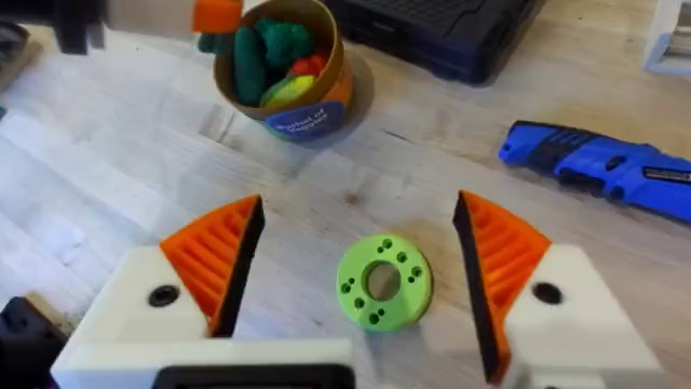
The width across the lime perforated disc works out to 3.5 inches.
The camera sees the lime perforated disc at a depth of 14.9 inches.
